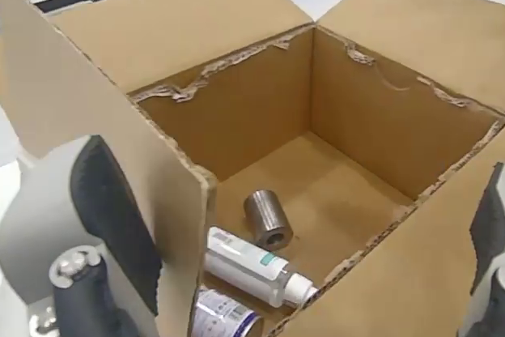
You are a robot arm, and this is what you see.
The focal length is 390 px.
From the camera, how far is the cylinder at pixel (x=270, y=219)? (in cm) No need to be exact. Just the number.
38
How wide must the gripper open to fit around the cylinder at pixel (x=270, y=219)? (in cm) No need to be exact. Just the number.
4
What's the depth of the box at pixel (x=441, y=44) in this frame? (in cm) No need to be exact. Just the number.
38
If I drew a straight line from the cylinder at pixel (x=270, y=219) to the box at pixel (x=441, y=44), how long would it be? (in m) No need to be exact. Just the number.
0.24
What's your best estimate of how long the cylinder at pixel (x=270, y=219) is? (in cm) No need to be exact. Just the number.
6
